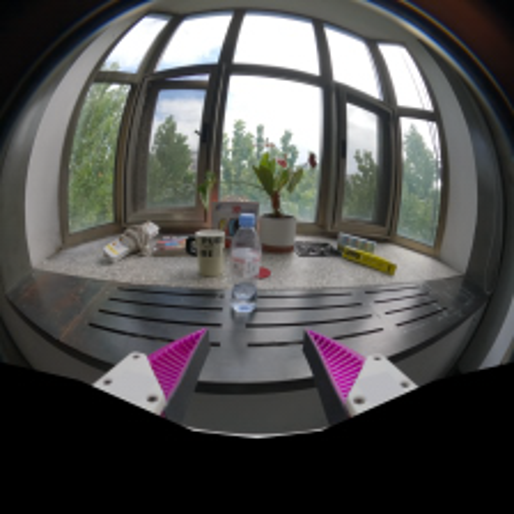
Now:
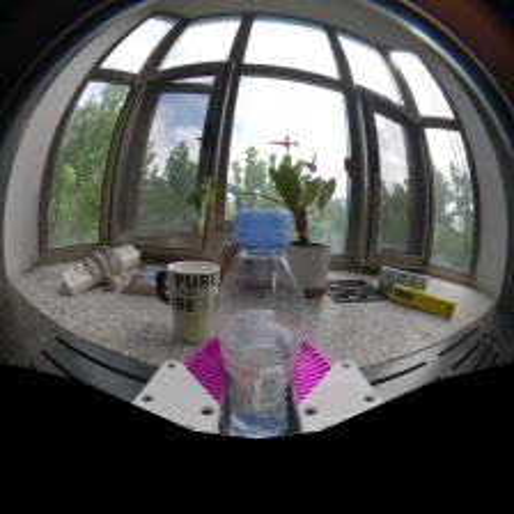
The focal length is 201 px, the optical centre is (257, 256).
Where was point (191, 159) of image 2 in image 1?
[189, 148]
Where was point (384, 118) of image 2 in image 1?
[358, 108]
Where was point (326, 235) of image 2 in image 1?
[304, 206]
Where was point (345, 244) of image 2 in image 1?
[316, 214]
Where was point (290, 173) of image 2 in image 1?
[266, 169]
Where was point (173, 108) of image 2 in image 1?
[171, 103]
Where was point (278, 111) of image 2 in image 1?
[262, 107]
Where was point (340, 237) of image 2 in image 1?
[313, 209]
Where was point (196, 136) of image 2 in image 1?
[194, 129]
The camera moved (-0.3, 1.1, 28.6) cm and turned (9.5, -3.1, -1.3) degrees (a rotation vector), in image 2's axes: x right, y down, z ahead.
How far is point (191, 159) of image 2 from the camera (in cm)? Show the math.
Match in image 1: (189, 148)
Lens distortion: too large to triangulate
Depth by eye ≈ 86.9 cm
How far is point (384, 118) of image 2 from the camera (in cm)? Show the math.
Match in image 1: (358, 108)
Lens distortion: too large to triangulate
Depth by eye ≈ 83.2 cm
